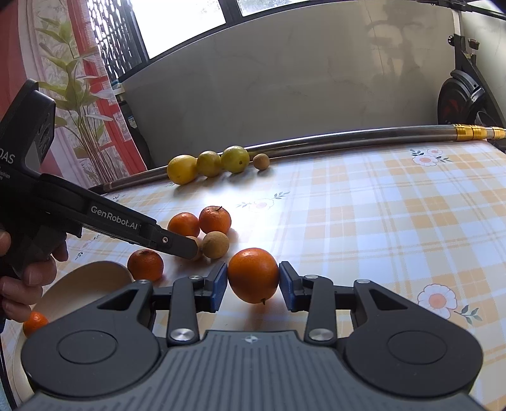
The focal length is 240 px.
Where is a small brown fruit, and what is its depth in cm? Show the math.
Location: (215, 243)
Edges: (201, 245), (229, 245)
Size in pixels = 229 - 201 = 28 px
Physical size ≈ 2.6 cm
Depth = focal length · physical size / size in pixels = 240 · 2.6 / 28 = 22.3 cm
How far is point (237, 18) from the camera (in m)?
1.127
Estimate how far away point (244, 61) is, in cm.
117.0
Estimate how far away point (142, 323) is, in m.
0.064
